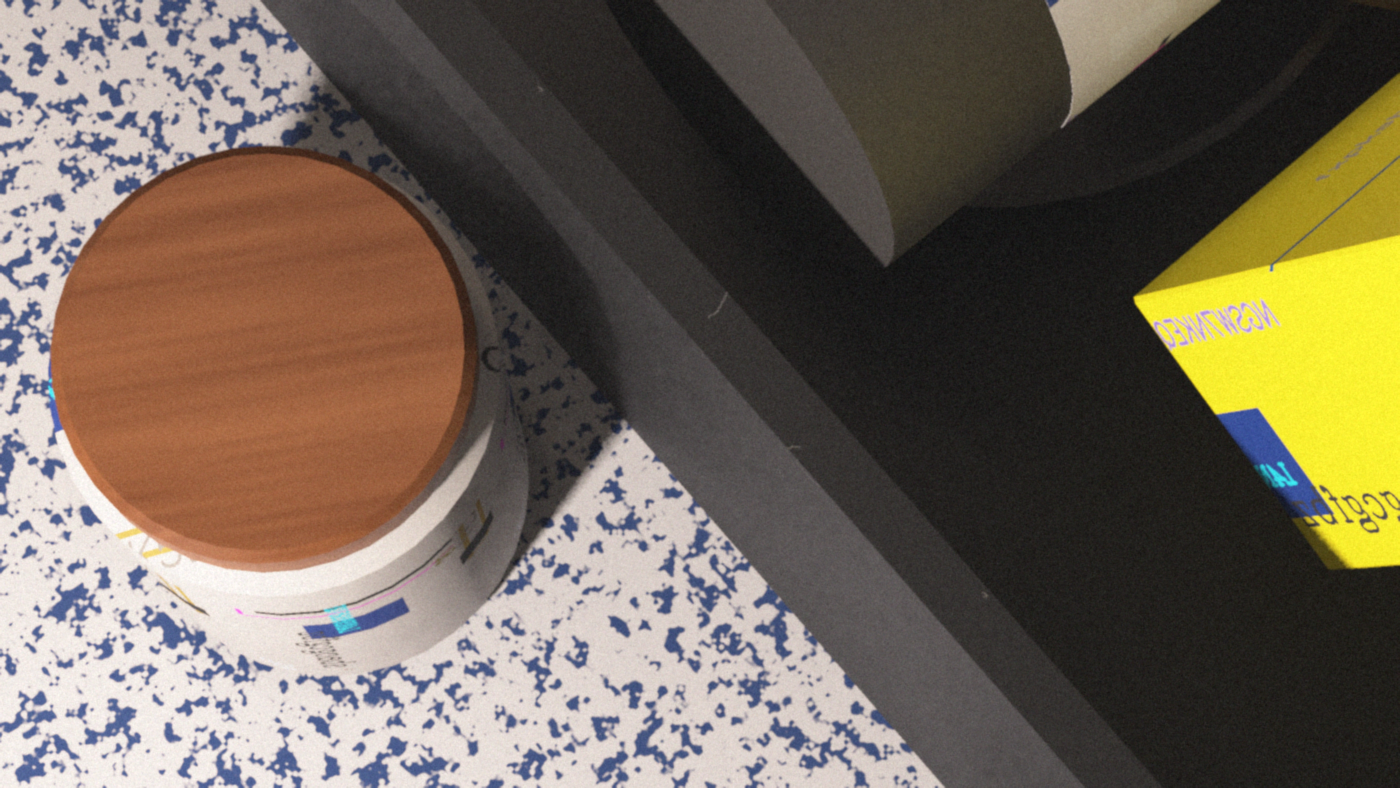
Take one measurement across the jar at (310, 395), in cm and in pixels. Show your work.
Actual size ≈ 7.9 cm
Edges: (137, 557), (464, 252)
Apparent size = √((464 - 137)² + (557 - 252)²) = 447 px
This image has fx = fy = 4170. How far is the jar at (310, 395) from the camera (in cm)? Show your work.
Distance from the camera = focal length × actual size / apparent size = 4170 × 7.9 / 447 = 73.7 cm
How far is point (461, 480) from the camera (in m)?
0.73
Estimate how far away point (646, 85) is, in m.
0.88
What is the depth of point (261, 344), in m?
0.72
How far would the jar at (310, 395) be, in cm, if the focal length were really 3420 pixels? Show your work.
Distance from the camera = focal length × actual size / apparent size = 3420 × 7.9 / 447 = 60.4 cm
